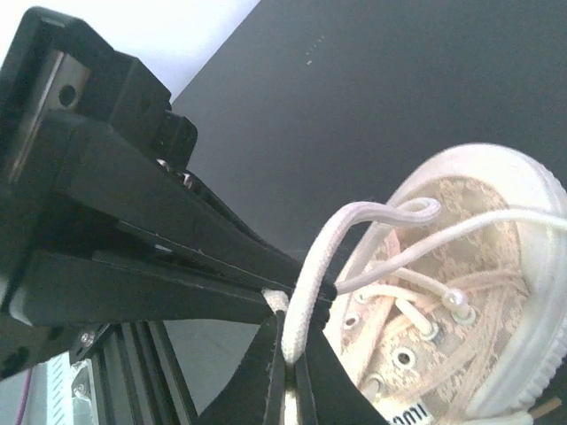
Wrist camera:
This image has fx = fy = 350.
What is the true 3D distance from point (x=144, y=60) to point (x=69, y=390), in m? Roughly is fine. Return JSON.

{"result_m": 0.54}

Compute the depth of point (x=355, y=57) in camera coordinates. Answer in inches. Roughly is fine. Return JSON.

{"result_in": 14}

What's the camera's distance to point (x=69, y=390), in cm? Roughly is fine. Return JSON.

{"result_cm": 36}

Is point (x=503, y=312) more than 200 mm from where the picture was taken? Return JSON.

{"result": false}

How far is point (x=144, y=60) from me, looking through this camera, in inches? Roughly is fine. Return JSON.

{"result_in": 25}

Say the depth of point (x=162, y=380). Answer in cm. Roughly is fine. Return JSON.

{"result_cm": 29}

